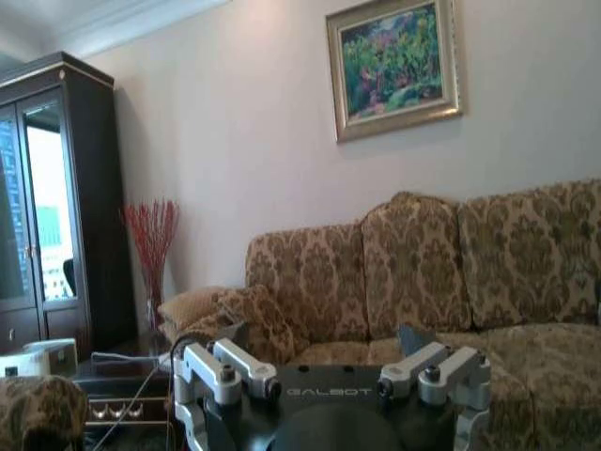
Tell me how far into the scene the spot at (x=577, y=194) sits, measured from the camera.
A: 301 cm
B: 150 cm
C: 106 cm
D: 212 cm
Answer: B
Which is closer to the camera if you compare the spot at (x=581, y=113) and the spot at (x=213, y=140)?
A: the spot at (x=213, y=140)
B: the spot at (x=581, y=113)
Answer: B
distance camera the spot at (x=454, y=289)
A: 160 cm
B: 508 cm
C: 346 cm
D: 236 cm
Answer: A
For this photo, is the spot at (x=331, y=276) or the spot at (x=100, y=199) closer to the camera?
A: the spot at (x=100, y=199)
B: the spot at (x=331, y=276)
Answer: B
